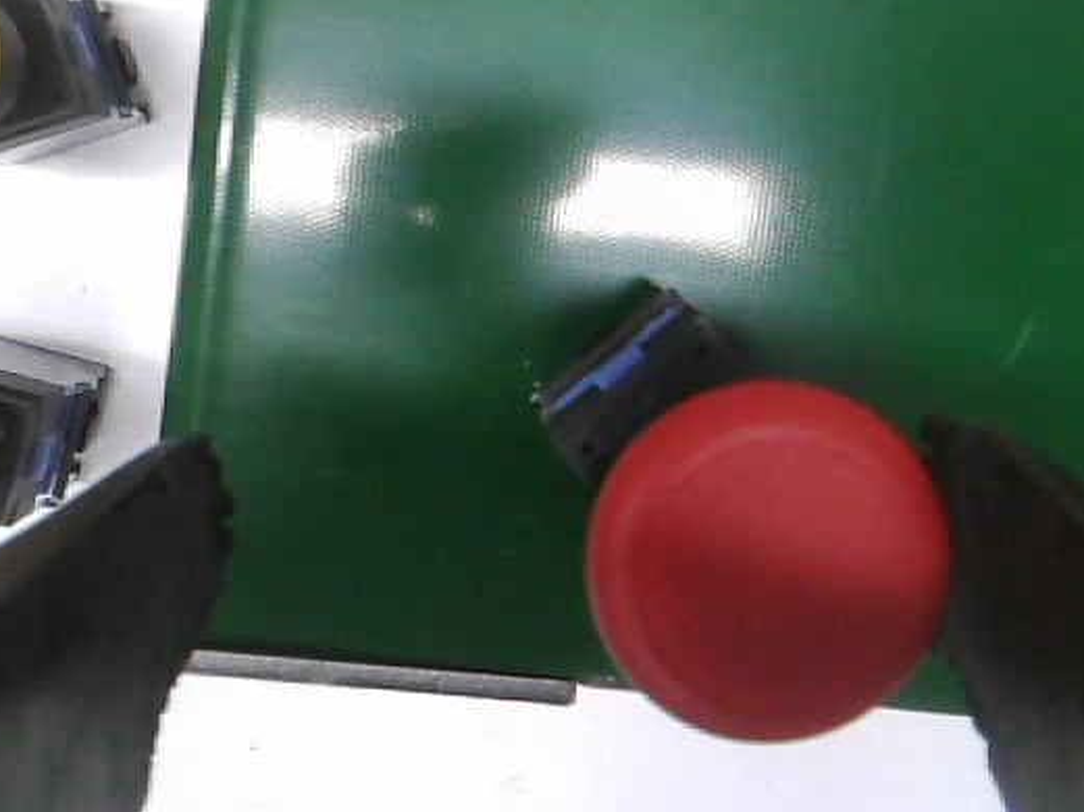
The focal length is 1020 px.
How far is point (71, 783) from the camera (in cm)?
7.7
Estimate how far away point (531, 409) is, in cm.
17.9
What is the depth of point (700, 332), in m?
0.160
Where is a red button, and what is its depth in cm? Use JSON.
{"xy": [770, 544], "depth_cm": 10.8}
